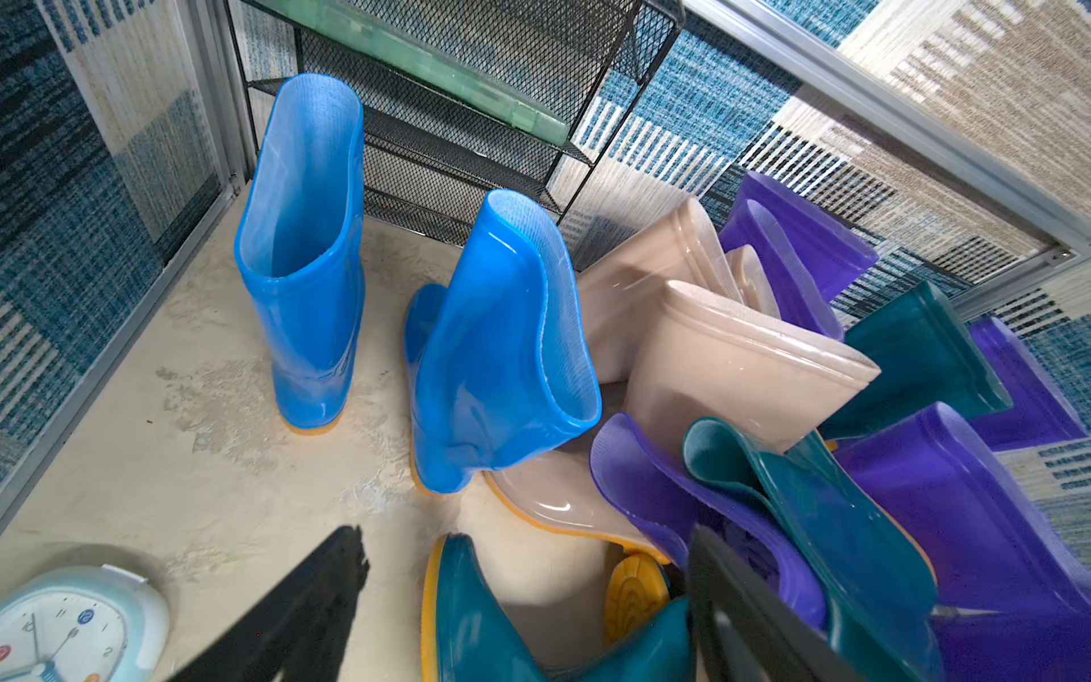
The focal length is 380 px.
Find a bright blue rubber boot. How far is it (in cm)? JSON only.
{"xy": [301, 314], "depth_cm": 19.6}
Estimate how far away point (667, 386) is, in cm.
30.8
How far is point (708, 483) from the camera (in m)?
0.248
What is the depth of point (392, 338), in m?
0.473
